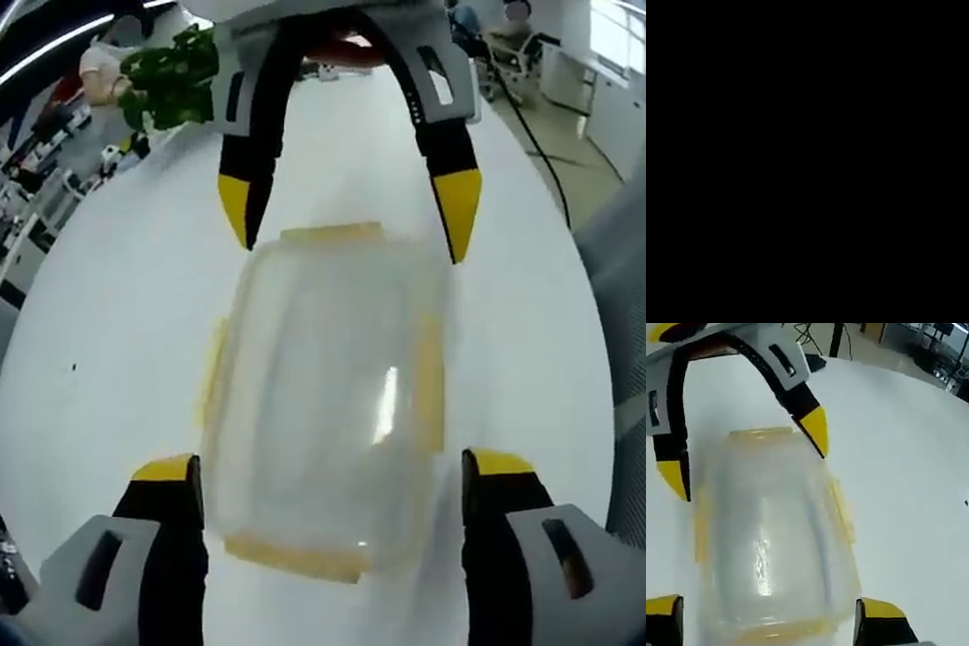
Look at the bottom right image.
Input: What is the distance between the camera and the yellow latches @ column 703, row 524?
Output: Approximately 20.3 cm
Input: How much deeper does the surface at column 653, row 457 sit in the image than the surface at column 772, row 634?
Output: Approximately 8.3 cm
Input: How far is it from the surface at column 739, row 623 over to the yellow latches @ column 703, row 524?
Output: Approximately 11.5 cm
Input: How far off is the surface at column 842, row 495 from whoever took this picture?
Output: Approximately 25.9 cm
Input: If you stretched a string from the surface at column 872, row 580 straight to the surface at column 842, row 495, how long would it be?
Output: Approximately 11.0 cm
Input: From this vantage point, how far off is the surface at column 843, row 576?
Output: Approximately 20.2 cm
